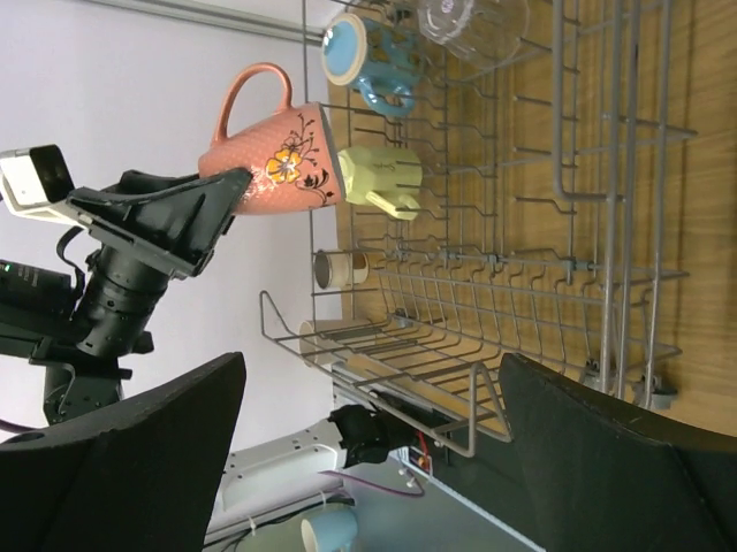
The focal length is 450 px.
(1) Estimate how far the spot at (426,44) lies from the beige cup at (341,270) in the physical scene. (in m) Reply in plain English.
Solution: 0.399 metres or so.
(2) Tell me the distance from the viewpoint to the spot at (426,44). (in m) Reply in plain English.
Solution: I'd say 0.642 metres.
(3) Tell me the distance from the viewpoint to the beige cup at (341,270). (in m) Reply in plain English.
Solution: It's about 0.835 metres away.
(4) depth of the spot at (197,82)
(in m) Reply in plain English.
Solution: Looks like 0.867 metres.
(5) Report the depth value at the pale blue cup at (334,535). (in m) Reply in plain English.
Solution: It's 0.963 metres away.
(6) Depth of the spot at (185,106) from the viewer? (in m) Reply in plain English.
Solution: Close to 0.857 metres.
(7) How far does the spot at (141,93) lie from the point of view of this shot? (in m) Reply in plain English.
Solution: It's roughly 0.818 metres from the lens.
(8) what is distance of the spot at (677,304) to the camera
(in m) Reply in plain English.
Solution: 0.392 metres.
